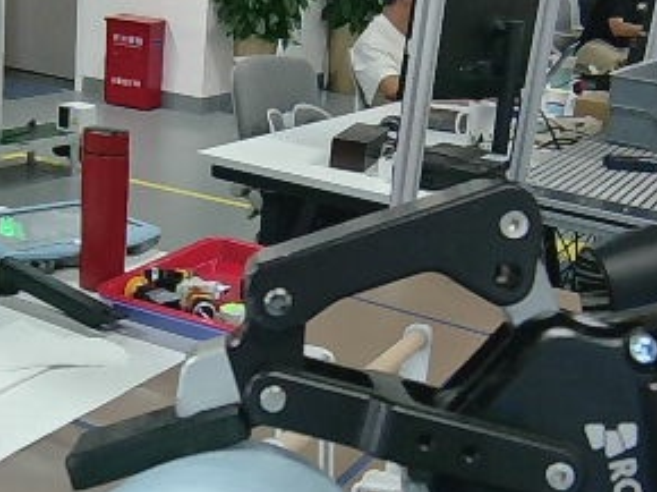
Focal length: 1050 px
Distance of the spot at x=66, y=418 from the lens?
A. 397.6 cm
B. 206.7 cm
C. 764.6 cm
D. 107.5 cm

D

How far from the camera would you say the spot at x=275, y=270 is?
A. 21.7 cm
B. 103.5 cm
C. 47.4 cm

A

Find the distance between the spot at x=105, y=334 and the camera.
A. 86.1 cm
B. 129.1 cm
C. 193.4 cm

B

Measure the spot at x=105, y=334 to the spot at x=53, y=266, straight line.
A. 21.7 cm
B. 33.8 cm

A

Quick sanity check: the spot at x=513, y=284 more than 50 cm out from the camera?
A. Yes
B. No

B

